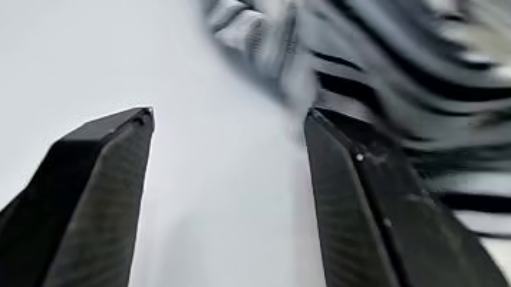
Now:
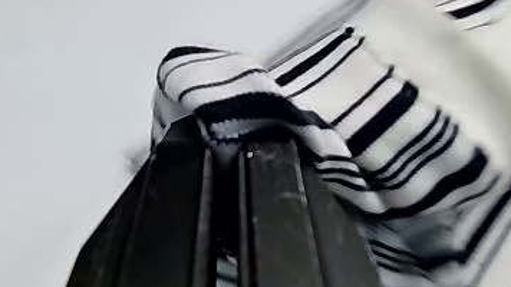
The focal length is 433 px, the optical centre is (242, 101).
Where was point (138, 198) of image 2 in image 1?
on the gripper
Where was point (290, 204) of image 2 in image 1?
on the gripper
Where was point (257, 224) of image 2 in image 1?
on the gripper
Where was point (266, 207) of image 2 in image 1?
on the gripper
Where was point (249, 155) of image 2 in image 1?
on the gripper
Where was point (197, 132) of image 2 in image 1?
on the gripper
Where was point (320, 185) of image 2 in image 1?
on the gripper
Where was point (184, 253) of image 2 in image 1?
on the gripper
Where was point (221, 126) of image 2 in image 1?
moved
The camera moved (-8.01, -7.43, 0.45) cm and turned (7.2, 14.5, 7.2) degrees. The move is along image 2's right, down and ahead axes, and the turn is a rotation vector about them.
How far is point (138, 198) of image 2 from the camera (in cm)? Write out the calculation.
Same point in image 1: it moves with the camera, so can't triangulate
Depth: about 6.7 cm
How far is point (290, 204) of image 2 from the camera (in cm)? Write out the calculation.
Same point in image 1: it moves with the camera, so can't triangulate
Depth: about 6.5 cm
